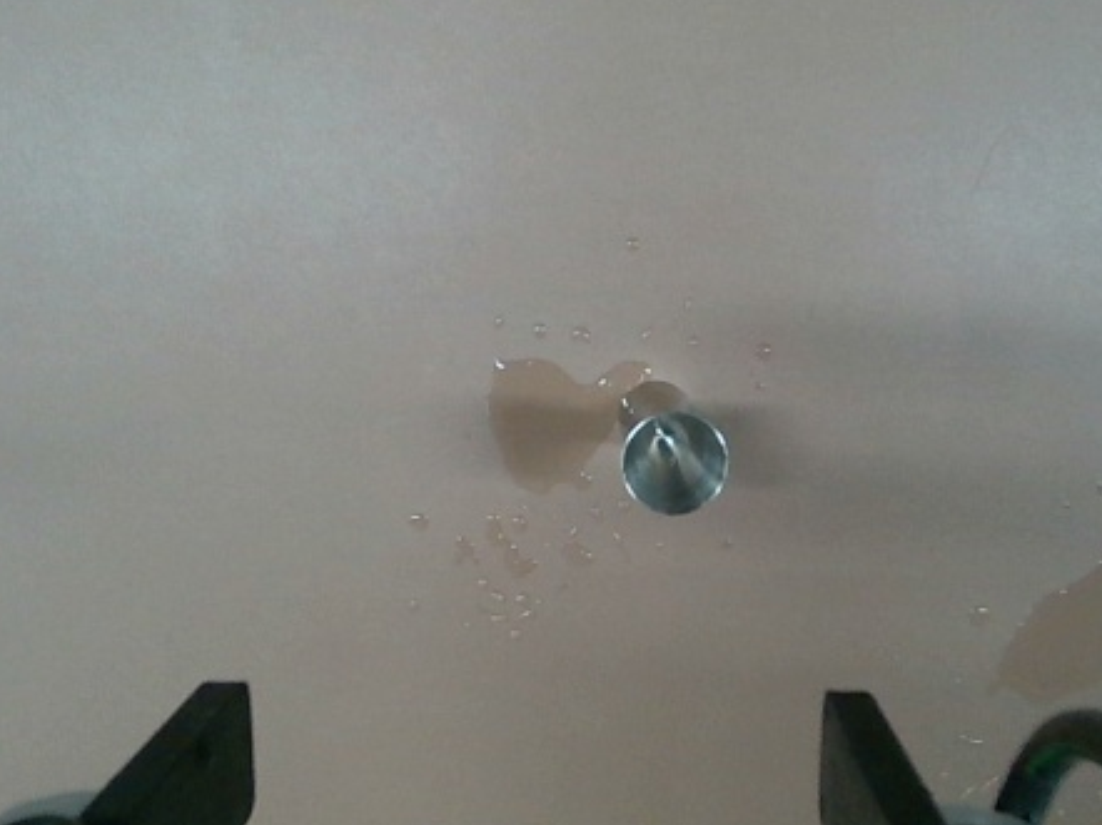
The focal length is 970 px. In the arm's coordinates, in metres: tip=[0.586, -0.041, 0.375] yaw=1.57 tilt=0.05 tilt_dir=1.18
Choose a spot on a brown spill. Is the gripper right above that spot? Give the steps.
Brown spill: pixel (554, 419)
Spot straight below the gripper: (549, 413)
Gap right in the image ≈ 0.003 m
Gap up in the image ≈ -0.003 m
Image right, in the arm's axes = (cos(yaw), sin(yaw)) = (cos(1.57), sin(1.57)) = (0.001, 1.000)
Image up, in the arm's axes = (-sin(yaw), cos(yaw)) = (-1.000, 0.001)
Move = gap right · image right + gap up · image up = 0.003 · (0.001, 1.000) + (-0.003) · (-1.000, 0.001) = (0.003, 0.003) m
Target = tip + move = (0.586, -0.041) + (0.003, 0.003) = (0.589, -0.038) m
Distance to move = √(0.003² + 0.003²) = 0.004 m
Lined up (within 0.02 m)? 0.004 < 0.02, so yes
